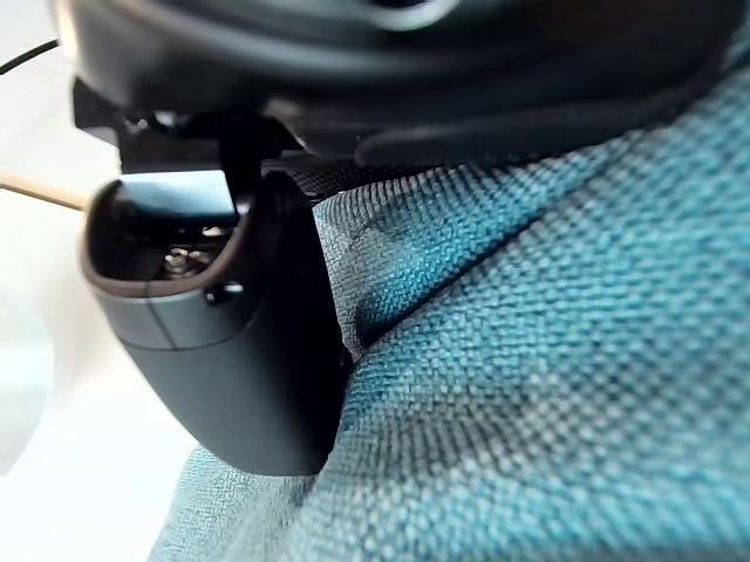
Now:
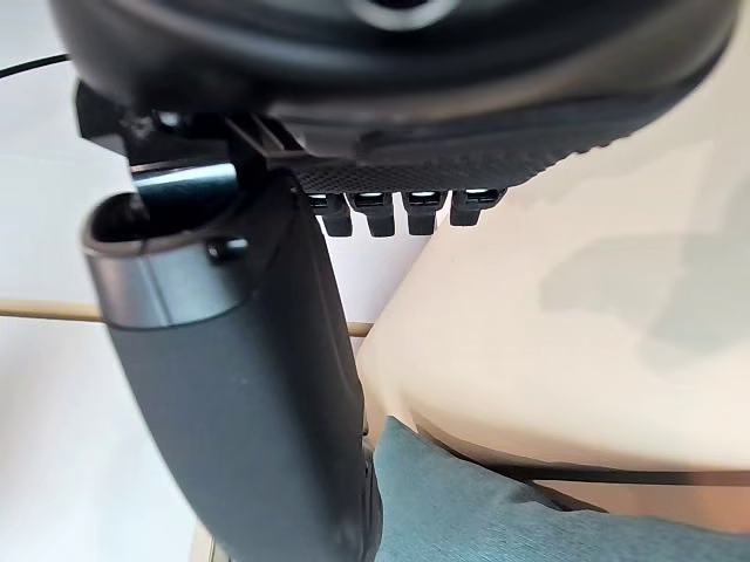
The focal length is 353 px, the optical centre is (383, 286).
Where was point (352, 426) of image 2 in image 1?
on the gripper
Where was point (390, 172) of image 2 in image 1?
on the gripper
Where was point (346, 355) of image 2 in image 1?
on the gripper
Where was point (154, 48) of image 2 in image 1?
on the gripper
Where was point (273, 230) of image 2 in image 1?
on the gripper
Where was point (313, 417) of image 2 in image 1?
on the gripper
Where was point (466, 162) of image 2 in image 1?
on the gripper
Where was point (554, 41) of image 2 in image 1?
on the gripper
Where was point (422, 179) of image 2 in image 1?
on the gripper
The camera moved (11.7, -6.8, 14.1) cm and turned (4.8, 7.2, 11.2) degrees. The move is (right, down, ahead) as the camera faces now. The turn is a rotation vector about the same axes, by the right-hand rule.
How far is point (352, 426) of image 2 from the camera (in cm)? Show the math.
In image 1: it moves with the camera, so can't triangulate
Depth: about 8.0 cm
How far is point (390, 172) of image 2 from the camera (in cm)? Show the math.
In image 1: it moves with the camera, so can't triangulate
Depth: about 7.1 cm
